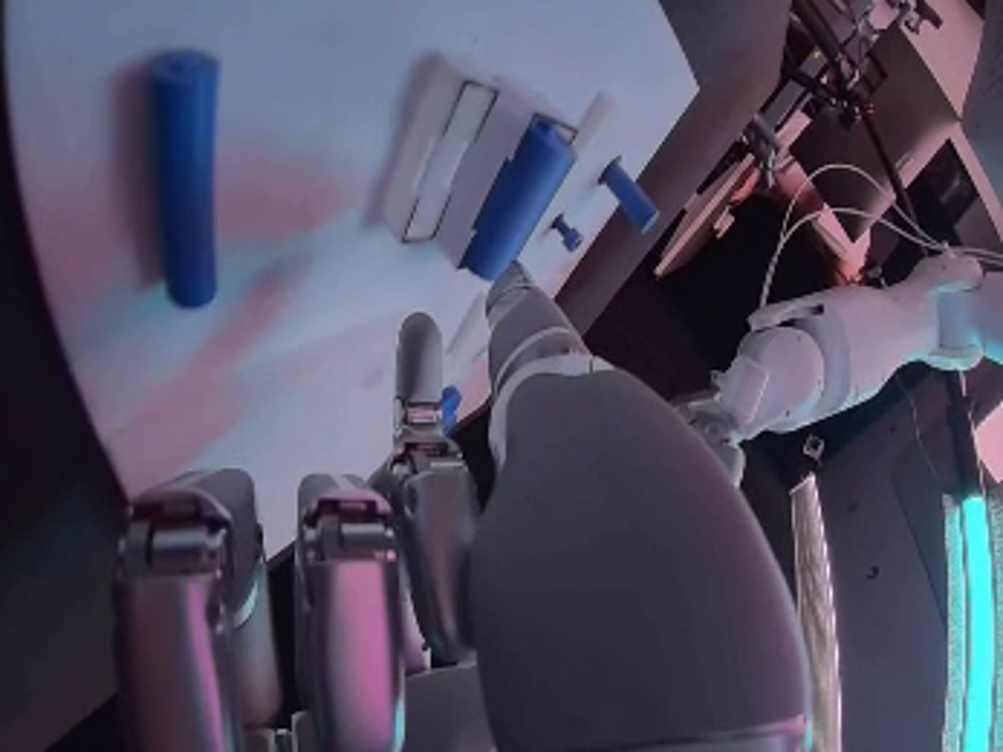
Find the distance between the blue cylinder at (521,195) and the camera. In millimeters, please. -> The blue cylinder at (521,195) is at a depth of 144 millimeters.
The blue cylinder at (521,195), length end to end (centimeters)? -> Measured along its longest side, the blue cylinder at (521,195) is about 6.2 centimeters.
